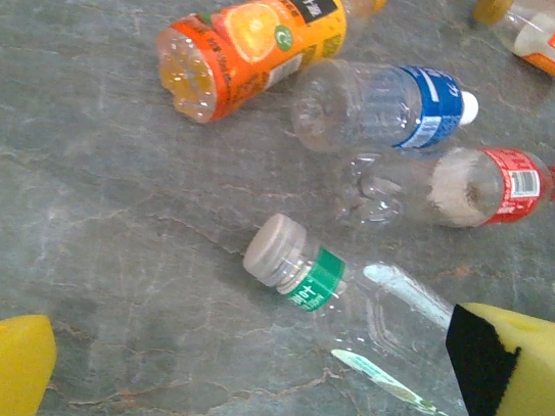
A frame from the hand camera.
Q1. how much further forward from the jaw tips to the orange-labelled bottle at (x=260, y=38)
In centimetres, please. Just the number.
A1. 19

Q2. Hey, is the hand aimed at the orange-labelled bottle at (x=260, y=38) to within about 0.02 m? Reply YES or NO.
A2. NO

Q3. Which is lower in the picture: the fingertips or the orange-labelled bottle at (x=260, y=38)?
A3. the fingertips

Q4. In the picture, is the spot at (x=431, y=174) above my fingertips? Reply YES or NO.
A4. YES

